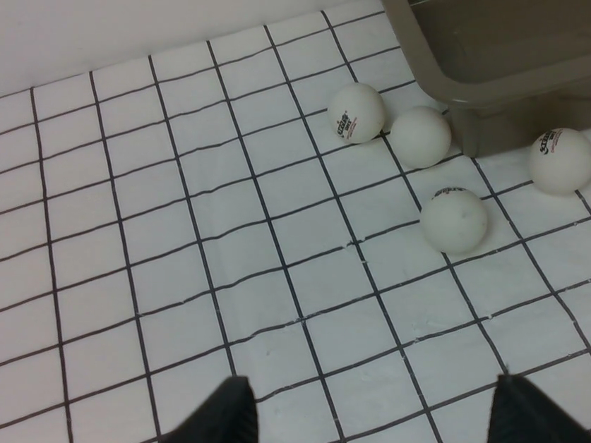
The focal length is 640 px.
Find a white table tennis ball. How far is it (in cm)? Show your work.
Position in the image: (419, 132)
Edge pixels: (394, 153), (446, 122)
Size in pixels = sqrt((446 - 394)^2 + (153 - 122)^2) = 61 px
Actual size: about 4.0 cm
Distance = focal length * actual size / size in pixels = 640 * 4.0 / 61 = 42.0 cm
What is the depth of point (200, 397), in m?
0.362
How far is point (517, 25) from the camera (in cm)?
48.9
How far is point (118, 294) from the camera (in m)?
0.404
